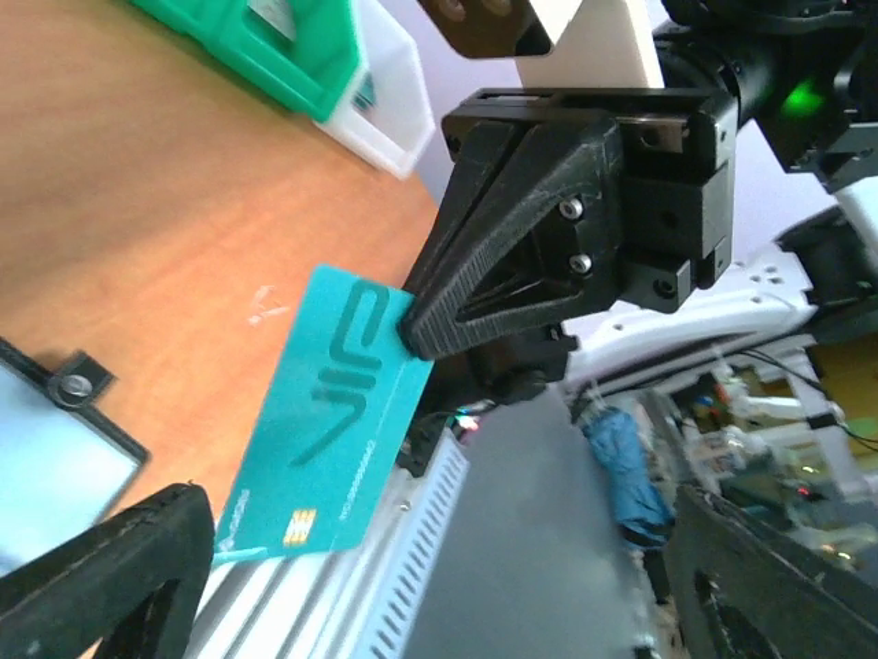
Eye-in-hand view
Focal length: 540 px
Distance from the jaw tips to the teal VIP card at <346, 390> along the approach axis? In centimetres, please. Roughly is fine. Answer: 5 centimetres
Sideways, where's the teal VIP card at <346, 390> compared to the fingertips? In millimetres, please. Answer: left 26 millimetres
